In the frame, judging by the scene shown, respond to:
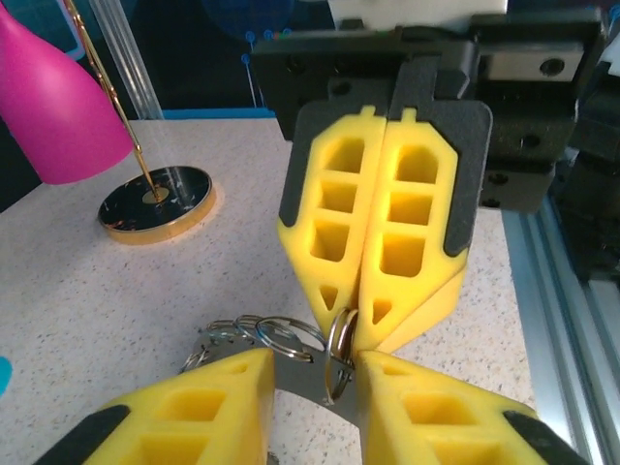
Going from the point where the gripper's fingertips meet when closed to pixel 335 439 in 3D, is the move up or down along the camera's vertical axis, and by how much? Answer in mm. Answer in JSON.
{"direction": "down", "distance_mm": 114}

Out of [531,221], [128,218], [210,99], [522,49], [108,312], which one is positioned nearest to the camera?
[522,49]

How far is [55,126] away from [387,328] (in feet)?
1.026

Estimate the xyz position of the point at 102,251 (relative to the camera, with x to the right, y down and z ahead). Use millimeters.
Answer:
(-259, 24, 467)

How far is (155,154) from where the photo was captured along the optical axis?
0.656 meters

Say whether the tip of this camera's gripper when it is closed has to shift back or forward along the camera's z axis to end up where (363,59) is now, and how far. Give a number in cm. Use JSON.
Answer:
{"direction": "forward", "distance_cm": 1.9}

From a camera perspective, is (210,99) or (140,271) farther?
(210,99)

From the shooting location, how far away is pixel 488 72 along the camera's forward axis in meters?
0.114

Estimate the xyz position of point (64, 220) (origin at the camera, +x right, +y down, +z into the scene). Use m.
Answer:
(-0.349, -0.016, 0.532)

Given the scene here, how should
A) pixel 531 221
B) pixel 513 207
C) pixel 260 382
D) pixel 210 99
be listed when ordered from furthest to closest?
pixel 210 99, pixel 531 221, pixel 513 207, pixel 260 382

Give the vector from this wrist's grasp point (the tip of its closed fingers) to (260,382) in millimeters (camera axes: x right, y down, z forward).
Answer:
(-12, -2, -13)

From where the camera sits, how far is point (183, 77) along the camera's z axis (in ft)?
2.575

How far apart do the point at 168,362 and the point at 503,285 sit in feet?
1.032

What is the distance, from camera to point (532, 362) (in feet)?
0.970

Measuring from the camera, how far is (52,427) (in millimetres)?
300

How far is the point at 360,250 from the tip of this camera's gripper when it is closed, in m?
0.032

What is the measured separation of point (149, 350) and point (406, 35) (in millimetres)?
337

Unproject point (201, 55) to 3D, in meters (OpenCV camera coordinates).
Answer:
(-0.216, -0.349, 0.743)

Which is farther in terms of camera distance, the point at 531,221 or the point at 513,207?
the point at 531,221

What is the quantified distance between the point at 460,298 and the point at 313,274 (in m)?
0.285

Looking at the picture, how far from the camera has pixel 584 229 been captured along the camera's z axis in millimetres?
378

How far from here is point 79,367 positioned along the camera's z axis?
1.117ft

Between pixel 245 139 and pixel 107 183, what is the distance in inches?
9.24

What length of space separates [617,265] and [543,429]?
37.1 cm

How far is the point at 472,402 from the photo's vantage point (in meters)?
0.067

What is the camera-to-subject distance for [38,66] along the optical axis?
0.909 feet
